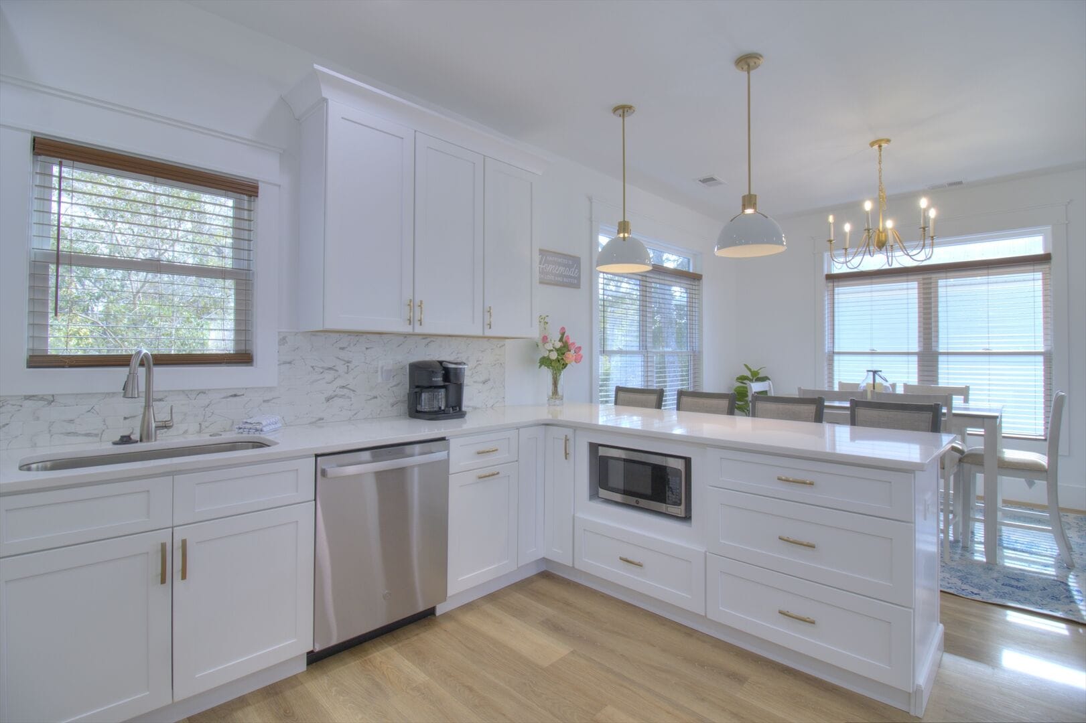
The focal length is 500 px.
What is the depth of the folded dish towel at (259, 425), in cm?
232.0
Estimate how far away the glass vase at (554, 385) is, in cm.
361.9
